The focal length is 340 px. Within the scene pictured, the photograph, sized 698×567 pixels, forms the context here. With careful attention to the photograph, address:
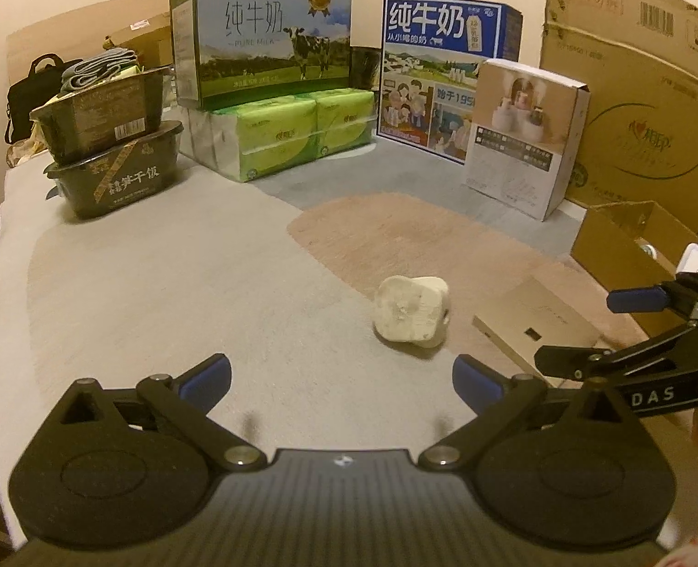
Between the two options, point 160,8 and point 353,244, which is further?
point 160,8

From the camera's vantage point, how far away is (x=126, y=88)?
299 millimetres

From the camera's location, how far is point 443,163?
0.51 meters

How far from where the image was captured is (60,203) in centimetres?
39.0

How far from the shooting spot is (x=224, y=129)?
1.273 feet

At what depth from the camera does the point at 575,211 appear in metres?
0.43

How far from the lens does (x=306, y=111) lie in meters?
0.43

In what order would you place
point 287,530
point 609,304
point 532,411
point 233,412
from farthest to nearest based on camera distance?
point 609,304, point 233,412, point 532,411, point 287,530

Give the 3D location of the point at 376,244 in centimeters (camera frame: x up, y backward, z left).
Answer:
(3.8, -32.5, -2.6)

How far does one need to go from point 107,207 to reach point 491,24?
59.1 centimetres

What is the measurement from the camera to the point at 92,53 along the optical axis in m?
0.80

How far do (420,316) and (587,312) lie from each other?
0.605ft

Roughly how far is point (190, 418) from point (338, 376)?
0.15m

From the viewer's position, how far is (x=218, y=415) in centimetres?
18.4

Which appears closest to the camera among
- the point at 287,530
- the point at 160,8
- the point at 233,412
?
the point at 287,530

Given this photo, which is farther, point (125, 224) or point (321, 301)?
point (125, 224)

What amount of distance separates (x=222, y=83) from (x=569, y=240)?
1.616 feet

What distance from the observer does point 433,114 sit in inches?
19.86

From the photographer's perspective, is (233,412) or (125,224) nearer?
(233,412)

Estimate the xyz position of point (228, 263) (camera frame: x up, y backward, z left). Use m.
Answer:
(0.018, -0.294, 0.108)

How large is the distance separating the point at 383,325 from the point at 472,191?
29.5cm

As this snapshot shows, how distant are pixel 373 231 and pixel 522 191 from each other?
0.21 metres

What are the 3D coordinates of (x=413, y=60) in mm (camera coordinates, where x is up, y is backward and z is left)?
(368, -473, -108)
